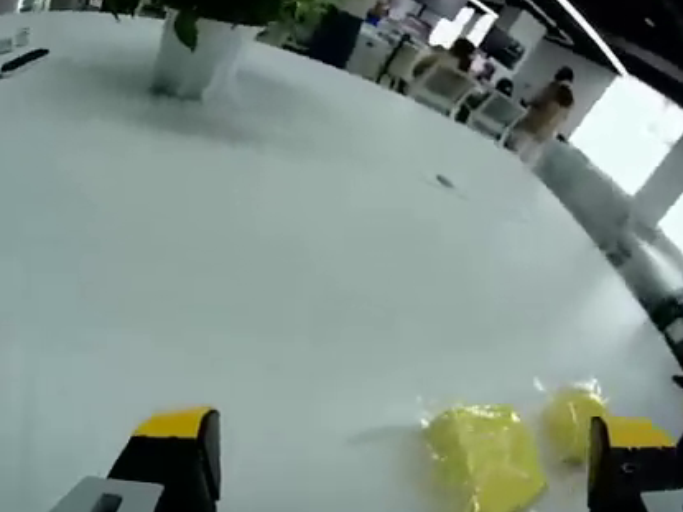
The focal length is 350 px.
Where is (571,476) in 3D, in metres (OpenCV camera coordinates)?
(0.211, 0.219, 0.232)

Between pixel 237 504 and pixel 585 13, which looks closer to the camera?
pixel 237 504

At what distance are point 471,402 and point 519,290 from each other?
238 millimetres

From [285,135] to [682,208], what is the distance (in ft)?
16.383

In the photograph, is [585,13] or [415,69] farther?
[585,13]

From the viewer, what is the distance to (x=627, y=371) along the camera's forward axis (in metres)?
0.418

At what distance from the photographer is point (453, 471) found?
0.182 meters

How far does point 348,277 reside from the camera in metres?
0.322

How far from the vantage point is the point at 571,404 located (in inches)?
10.06

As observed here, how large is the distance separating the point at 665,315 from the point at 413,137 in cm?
96.3

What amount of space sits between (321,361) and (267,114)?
1.341 feet

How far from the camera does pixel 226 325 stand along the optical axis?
9.24 inches

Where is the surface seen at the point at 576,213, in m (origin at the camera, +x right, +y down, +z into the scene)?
(0.850, -0.161, 1.057)

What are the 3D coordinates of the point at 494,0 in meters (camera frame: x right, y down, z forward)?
(2.630, -4.912, 4.836)

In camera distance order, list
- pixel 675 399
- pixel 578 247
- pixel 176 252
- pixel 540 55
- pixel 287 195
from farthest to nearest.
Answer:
pixel 540 55 > pixel 578 247 > pixel 675 399 > pixel 287 195 > pixel 176 252

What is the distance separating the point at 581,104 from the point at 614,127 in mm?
776

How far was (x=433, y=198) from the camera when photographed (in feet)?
1.757

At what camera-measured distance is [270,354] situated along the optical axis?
23.3cm

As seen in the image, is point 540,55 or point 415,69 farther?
point 540,55

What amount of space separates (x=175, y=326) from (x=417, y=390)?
187mm

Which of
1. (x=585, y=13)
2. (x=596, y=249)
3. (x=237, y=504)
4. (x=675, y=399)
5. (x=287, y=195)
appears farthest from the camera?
(x=585, y=13)

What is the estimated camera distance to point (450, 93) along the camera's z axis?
2.486 metres

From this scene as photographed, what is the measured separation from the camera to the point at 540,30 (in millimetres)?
4456
